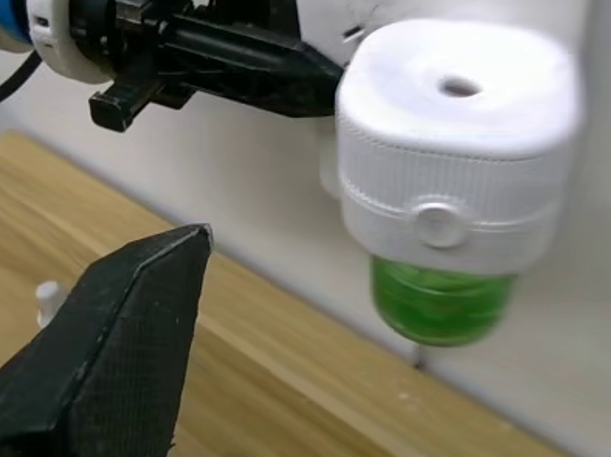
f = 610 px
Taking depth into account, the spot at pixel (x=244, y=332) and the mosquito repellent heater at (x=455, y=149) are 320mm apart.
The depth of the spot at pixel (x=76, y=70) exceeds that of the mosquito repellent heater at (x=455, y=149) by 93mm.
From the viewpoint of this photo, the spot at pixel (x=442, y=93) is 135mm away.
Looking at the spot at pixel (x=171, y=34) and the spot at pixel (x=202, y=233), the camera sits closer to the spot at pixel (x=202, y=233).
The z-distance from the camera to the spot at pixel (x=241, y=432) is 368mm.
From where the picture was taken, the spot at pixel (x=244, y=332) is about 419mm away.
